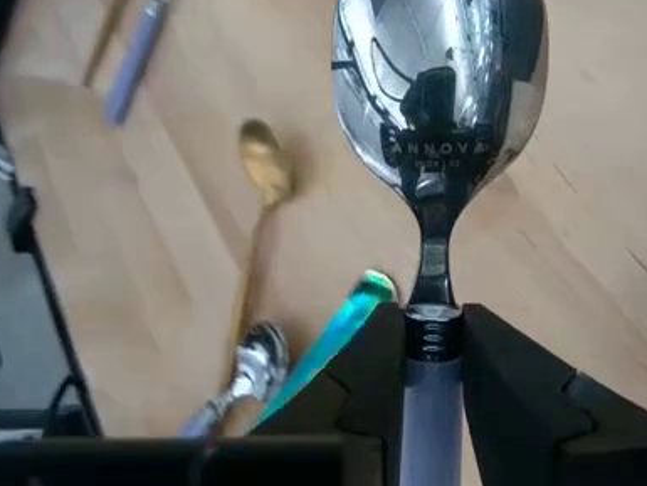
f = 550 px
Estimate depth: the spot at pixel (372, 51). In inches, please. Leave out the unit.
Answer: 3.5
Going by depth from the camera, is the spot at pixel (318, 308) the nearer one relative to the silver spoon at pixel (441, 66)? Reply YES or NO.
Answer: NO
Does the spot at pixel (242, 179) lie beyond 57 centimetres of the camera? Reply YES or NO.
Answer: NO
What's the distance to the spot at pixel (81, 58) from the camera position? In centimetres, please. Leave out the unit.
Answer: 42.4
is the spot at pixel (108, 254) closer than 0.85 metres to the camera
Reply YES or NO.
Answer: YES
